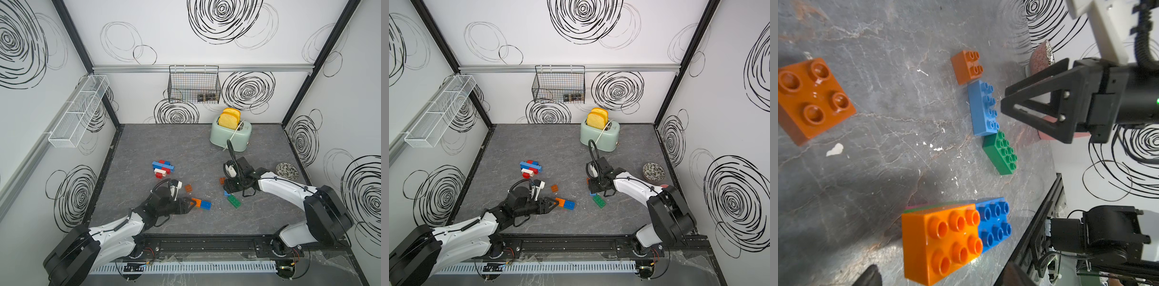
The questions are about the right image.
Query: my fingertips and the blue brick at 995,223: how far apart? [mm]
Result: 68 millimeters
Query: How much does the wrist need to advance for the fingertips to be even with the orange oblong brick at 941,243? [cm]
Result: 0.8 centimeters
